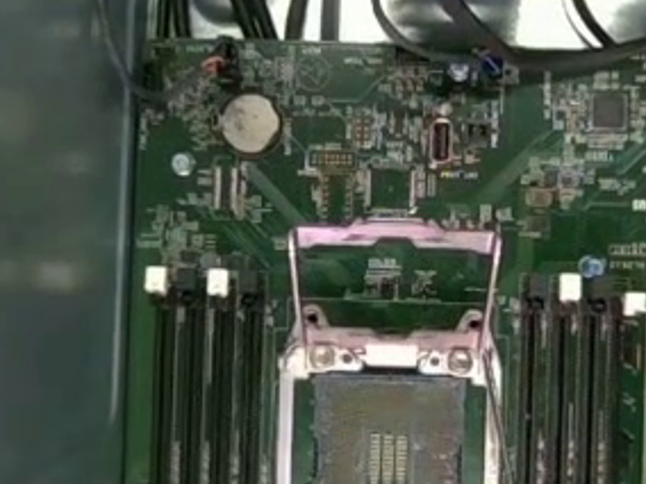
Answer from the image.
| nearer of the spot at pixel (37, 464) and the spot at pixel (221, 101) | spot at pixel (37, 464) |
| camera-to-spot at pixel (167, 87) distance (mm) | 316 |
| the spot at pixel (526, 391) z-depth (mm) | 302 |
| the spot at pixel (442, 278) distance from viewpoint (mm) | 307 |
